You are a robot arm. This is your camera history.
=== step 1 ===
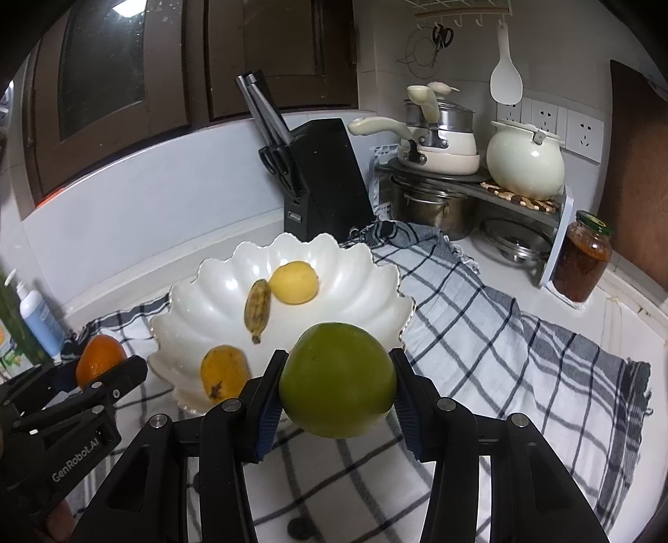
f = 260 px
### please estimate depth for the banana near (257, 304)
12.2 in

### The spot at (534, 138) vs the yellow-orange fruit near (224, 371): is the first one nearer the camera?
no

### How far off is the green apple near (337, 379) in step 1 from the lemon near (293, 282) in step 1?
9.6 in

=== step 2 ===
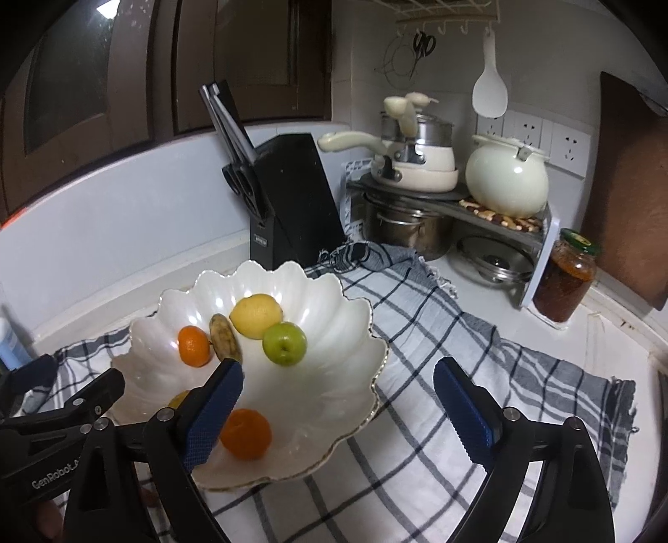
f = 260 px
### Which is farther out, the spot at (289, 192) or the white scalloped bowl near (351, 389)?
the spot at (289, 192)

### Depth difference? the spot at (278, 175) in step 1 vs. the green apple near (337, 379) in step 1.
12.6 in

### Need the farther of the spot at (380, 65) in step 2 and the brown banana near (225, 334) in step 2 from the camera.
the spot at (380, 65) in step 2

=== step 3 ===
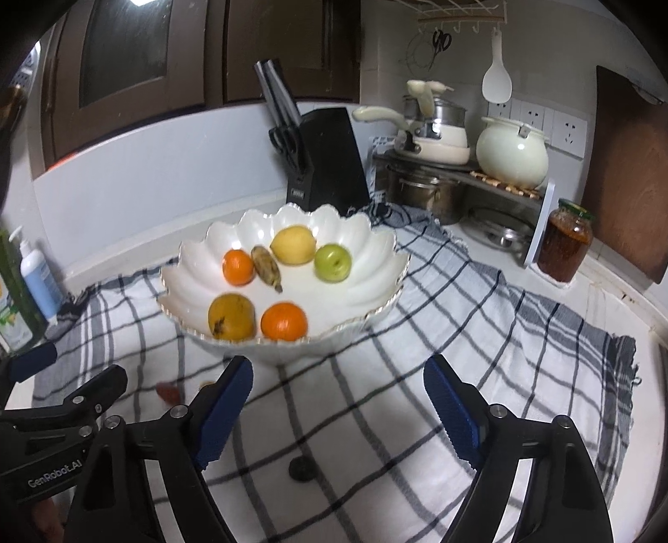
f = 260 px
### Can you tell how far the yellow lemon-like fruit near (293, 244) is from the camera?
13.6 in

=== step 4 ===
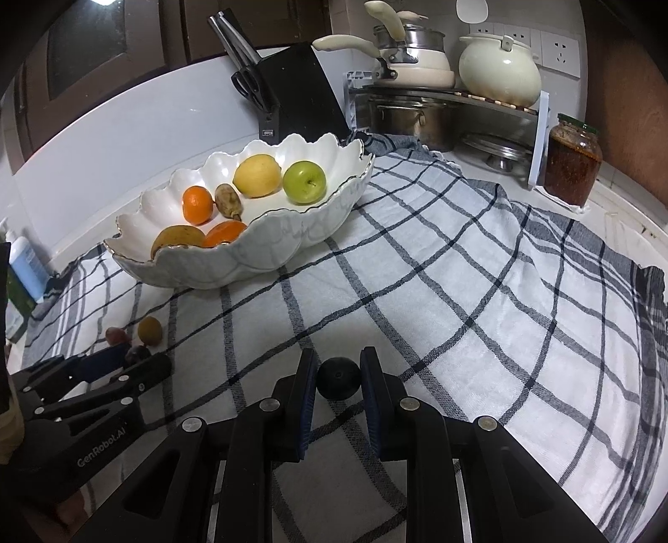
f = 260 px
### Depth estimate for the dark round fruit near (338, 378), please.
4.3 in

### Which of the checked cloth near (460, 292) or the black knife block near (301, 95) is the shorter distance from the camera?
the checked cloth

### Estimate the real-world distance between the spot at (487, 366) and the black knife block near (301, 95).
17.5 in

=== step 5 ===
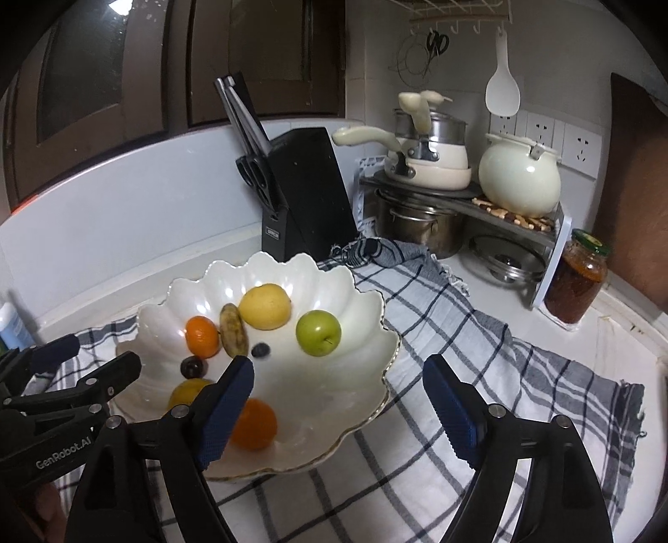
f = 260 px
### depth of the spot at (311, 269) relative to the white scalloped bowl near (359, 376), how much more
4.0 in

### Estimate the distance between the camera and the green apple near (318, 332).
10.1 in

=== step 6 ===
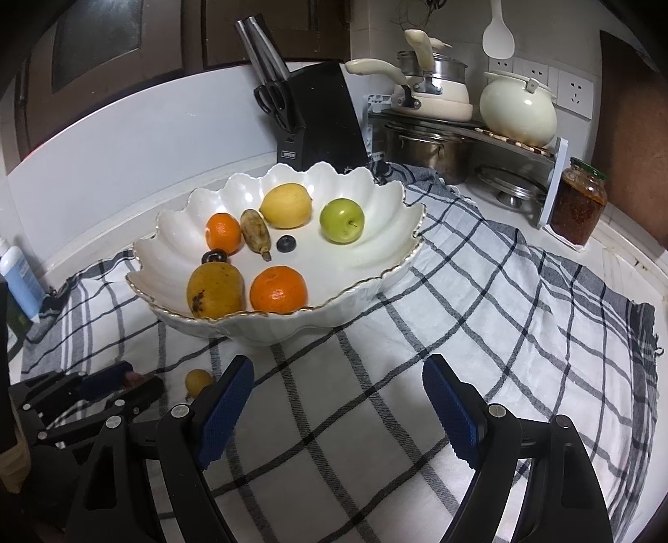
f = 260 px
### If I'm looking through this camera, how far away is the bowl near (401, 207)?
10.0 in

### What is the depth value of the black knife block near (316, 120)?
14.1 in

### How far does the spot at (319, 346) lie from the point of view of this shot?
7.7 in

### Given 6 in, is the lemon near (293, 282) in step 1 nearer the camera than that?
no

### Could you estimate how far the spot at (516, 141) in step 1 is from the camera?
12.2 in

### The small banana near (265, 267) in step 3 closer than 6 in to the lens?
no

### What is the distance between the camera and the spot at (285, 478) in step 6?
4.6 in

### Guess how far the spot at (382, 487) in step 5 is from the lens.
6.1 in

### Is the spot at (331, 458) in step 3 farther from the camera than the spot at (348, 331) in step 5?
no

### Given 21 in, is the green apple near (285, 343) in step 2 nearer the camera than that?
yes

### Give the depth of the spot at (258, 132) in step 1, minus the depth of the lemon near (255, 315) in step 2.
4.8 in

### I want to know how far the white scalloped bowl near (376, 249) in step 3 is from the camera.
13.2 in

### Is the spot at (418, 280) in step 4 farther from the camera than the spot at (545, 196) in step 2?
no

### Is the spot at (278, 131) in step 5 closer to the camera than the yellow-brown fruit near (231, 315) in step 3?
no

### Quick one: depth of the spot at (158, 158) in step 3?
13.7 in

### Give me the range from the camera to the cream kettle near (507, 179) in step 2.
12.6 in

